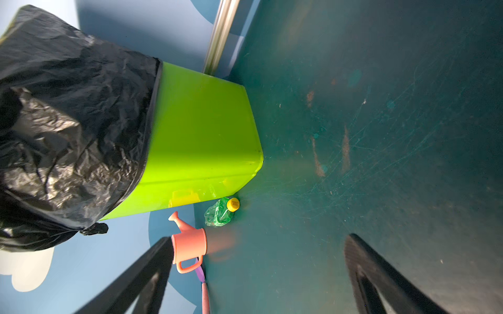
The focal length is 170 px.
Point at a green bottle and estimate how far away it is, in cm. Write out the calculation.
Location: (219, 214)
Endpoints: (215, 203), (229, 221)
Apparent size = √((229 - 215)² + (221 - 203)²) = 23 px
Physical size ≈ 6.2 cm
Depth = focal length · physical size / apparent size = 170 · 6.2 / 23 = 45.8 cm
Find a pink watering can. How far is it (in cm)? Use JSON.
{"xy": [189, 241], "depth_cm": 66.5}
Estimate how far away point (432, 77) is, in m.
0.15
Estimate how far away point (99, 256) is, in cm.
68.9
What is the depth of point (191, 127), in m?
0.31
